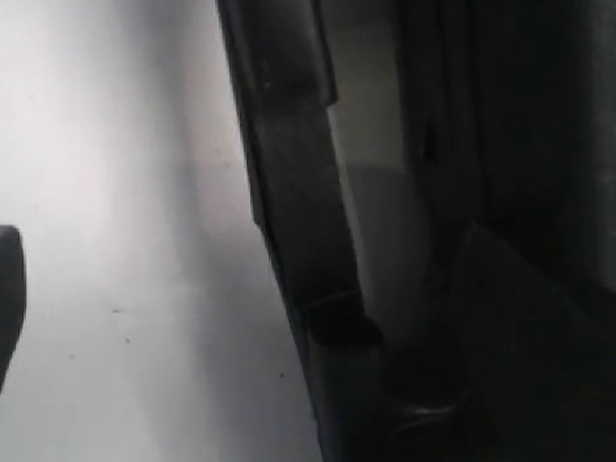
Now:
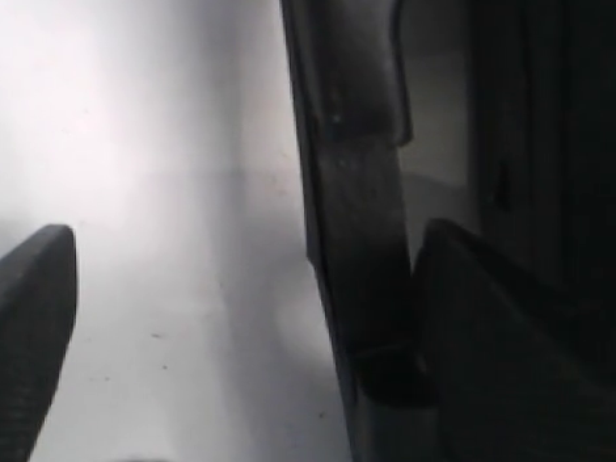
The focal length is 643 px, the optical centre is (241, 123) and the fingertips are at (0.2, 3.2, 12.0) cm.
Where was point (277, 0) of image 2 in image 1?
out of view
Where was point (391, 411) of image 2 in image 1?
[339, 353]
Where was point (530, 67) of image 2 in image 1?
[444, 30]
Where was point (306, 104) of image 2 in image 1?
[240, 76]
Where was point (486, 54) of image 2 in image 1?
[411, 23]
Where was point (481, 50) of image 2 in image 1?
[407, 20]
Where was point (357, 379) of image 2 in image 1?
[307, 330]
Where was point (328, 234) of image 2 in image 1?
[268, 192]
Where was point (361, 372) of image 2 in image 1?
[310, 322]
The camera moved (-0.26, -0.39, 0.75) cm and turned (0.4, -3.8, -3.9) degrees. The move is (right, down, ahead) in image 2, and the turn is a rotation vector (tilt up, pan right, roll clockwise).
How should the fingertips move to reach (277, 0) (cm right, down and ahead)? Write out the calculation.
Match in image 1: out of view, so can't triangulate
Estimated depth ≈ 12.9 cm
Right of the camera = (x − centre x) × depth / focal length = (277 − 241) × 12.9 / 643 = 0.7 cm
Down from the camera = (y − centre y) × depth / focal length = (0 − 123) × 12.9 / 643 = -2.5 cm
Offset = (right, down, depth) − fingertips = (0.7, -2.5, 12.9) − (0.2, 3.2, 12.0) = (0.5, -5.7, 0.9) cm
Between the fingers? no
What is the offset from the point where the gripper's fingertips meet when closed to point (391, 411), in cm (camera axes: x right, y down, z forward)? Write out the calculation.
Match in image 1: (339, 353)
Lens distortion: small
Without the rotation = (339, 353) rotated by (-0.4, 3.8, 3.9) degrees = (367, 368)
Disparity in y = 368 − 411 = -43 px
Pixels from centre = 368 − 123 = 245 px
Depth = (focal length × move down − pixels from centre × move ahead) / disparity = (643 × (-0.39) − 245 × 0.75) / (-43) = (-250.77 − 183.75) / (-43) = -434.52 / (-43) = 10.1 cm
Right of the camera = (x − centre x) × depth / focal length = (391 − 241) × 10.1 / 643 = 2.4 cm
Down from the camera = (y − centre y) × depth / focal length = (411 − 123) × 10.1 / 643 = 4.5 cm
Offset = (right, down, depth) − fingertips = (2.4, 4.5, 10.1) − (0.2, 3.2, 12.0) = (2.2, 1.3, -1.9) cm
Between the fingers? maybe
